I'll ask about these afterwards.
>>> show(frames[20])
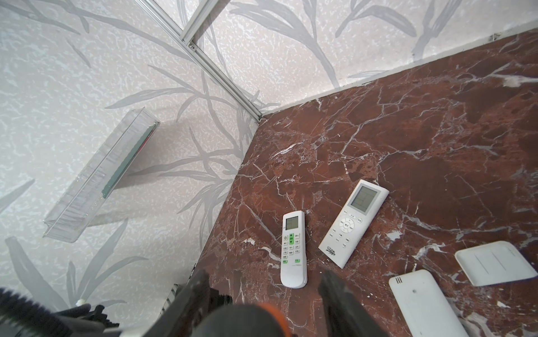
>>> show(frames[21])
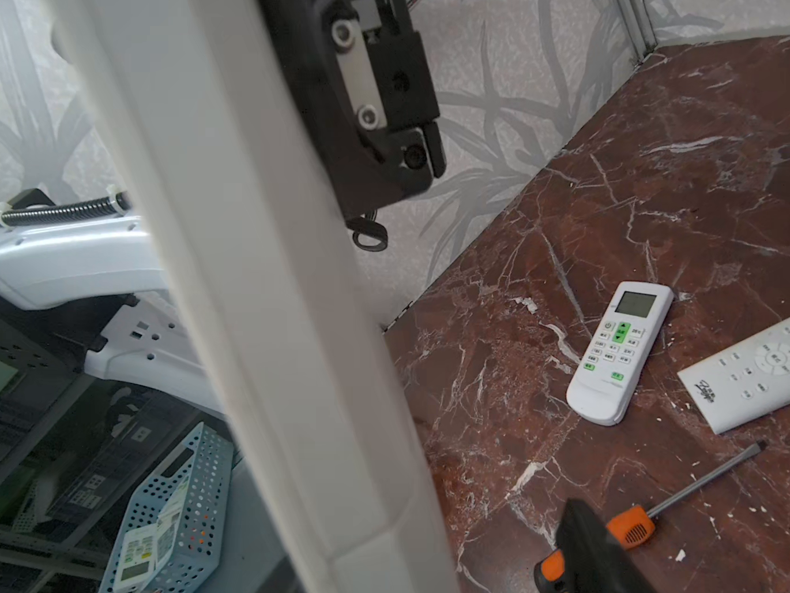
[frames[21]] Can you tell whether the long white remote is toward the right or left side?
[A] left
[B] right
B
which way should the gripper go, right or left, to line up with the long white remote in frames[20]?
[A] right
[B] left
A
